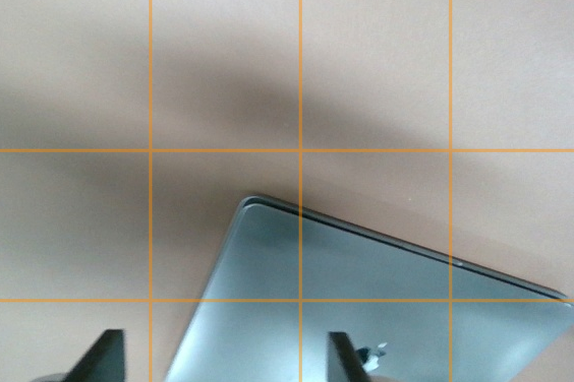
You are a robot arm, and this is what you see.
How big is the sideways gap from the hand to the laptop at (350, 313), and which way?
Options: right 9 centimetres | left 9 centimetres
right 9 centimetres
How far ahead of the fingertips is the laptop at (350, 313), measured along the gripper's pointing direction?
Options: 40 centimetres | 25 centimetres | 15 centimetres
15 centimetres
